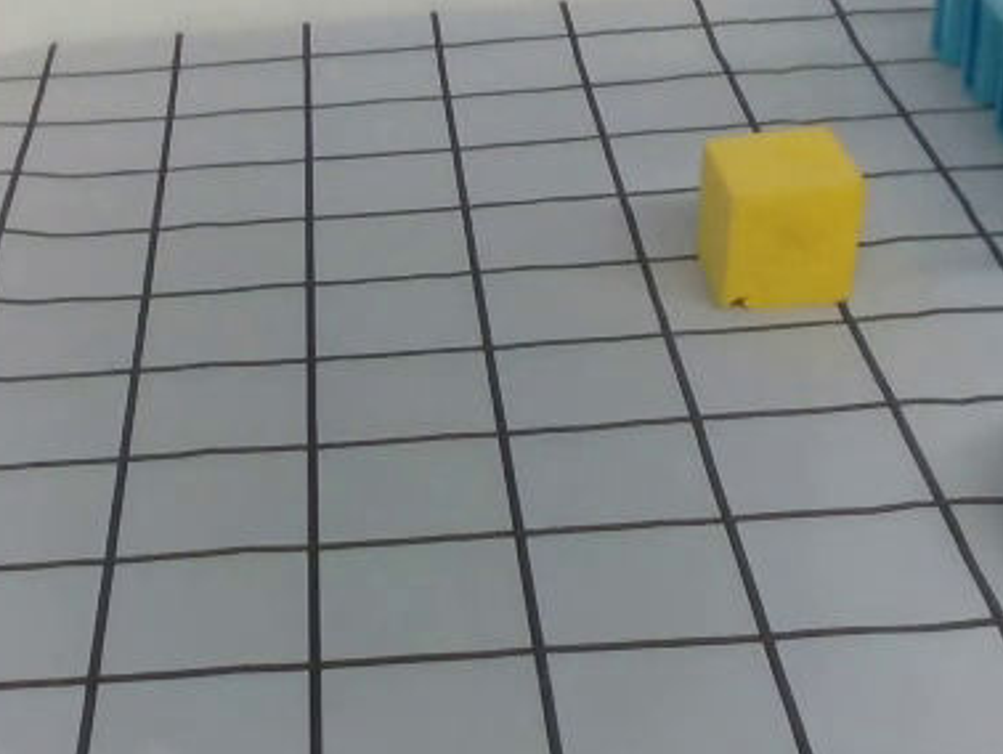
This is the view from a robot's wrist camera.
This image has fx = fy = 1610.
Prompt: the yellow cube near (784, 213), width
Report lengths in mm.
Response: roughly 46mm

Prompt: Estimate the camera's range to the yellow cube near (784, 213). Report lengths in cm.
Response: roughly 44.9cm

